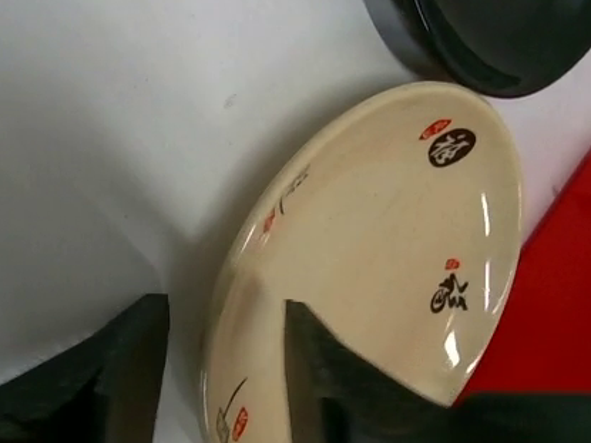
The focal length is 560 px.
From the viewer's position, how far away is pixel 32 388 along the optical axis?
8.0cm

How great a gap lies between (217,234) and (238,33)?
0.171 ft

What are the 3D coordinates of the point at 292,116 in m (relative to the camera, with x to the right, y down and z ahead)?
(-0.001, -0.029, 0.158)

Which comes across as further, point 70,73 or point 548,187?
point 548,187

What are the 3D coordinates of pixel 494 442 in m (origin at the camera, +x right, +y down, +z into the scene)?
(0.012, 0.013, 0.034)

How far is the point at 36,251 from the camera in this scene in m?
0.121

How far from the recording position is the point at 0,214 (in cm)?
11.3

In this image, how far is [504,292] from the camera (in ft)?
0.793

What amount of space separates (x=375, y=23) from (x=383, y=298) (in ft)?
0.310

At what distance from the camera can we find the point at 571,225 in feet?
0.876

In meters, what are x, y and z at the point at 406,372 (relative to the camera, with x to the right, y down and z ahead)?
(0.044, 0.061, 0.227)

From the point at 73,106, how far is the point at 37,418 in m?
0.074

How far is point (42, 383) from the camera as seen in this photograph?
0.267 feet

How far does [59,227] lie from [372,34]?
10.5cm

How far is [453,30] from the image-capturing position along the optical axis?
0.171 meters

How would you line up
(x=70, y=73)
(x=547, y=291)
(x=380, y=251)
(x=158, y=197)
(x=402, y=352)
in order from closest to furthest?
(x=70, y=73) → (x=158, y=197) → (x=380, y=251) → (x=402, y=352) → (x=547, y=291)

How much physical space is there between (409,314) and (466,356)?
0.041m

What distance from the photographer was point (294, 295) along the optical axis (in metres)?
0.176

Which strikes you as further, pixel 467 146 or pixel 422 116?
pixel 467 146

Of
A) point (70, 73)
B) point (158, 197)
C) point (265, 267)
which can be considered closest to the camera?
point (70, 73)

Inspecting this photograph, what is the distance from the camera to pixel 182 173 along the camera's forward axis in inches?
5.52

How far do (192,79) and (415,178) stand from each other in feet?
0.301

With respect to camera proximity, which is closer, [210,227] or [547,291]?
[210,227]
